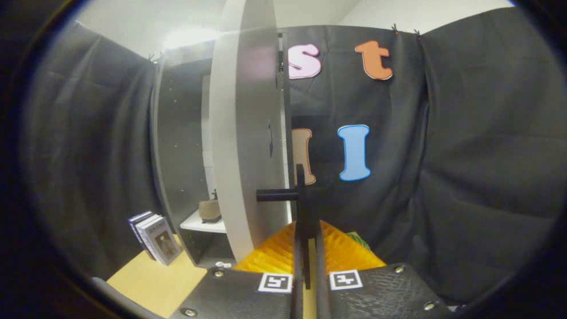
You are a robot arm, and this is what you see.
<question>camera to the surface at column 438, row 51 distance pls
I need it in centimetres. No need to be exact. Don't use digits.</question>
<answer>fifty-six centimetres</answer>
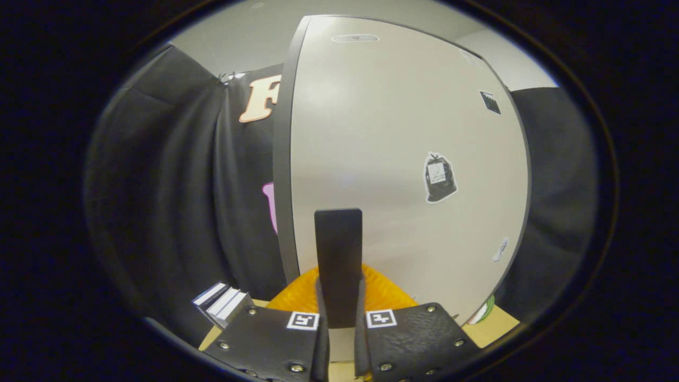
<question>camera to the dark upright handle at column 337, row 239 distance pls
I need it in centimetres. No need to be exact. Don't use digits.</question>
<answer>eleven centimetres</answer>
